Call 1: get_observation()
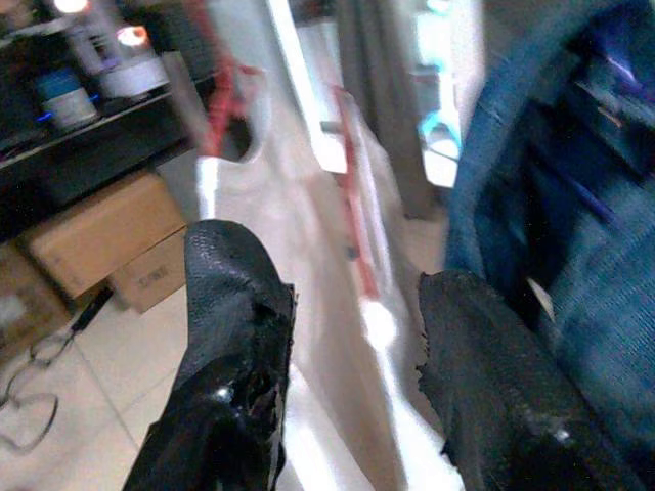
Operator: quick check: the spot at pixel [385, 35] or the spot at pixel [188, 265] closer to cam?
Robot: the spot at pixel [188, 265]
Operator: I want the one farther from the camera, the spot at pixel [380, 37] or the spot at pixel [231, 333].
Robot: the spot at pixel [380, 37]
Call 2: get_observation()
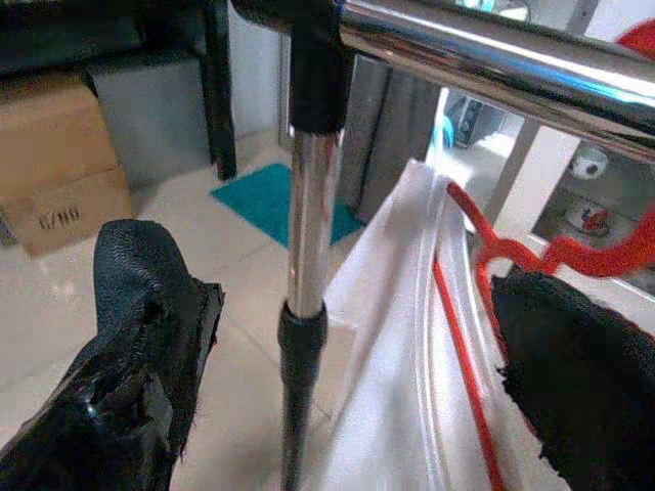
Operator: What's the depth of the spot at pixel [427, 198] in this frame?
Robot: around 25.0 centimeters
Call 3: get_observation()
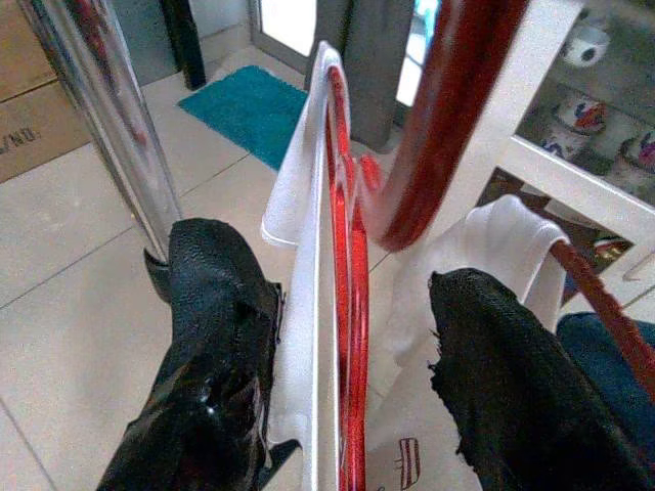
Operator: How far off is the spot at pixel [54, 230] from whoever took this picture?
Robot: around 105.0 centimeters
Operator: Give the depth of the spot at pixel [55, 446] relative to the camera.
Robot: around 79.3 centimeters
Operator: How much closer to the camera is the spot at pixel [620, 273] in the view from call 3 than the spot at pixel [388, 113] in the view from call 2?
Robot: 41.3 centimeters
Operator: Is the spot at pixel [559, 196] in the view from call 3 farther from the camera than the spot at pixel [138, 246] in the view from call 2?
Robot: yes
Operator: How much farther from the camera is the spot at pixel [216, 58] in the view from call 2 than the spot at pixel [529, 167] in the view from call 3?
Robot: 59.0 centimeters
